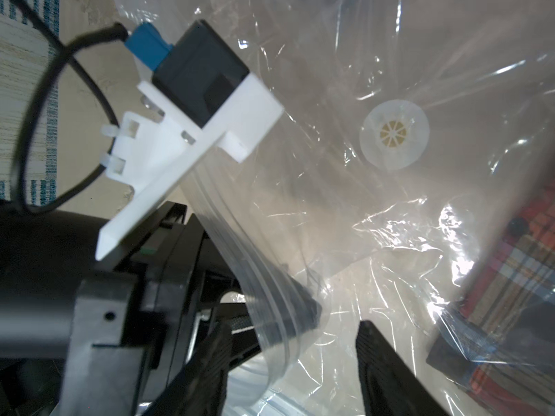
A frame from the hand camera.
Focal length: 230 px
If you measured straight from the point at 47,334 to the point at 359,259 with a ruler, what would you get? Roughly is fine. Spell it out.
Two hundred ten millimetres
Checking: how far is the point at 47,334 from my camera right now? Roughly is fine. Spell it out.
Eighty-eight millimetres
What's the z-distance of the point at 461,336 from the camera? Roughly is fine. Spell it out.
One hundred eighty-five millimetres
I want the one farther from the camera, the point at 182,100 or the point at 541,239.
The point at 541,239
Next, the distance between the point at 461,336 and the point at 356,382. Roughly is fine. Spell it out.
One hundred eleven millimetres
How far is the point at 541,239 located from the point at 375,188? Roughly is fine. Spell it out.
One hundred twenty millimetres
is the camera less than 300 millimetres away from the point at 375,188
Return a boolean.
True
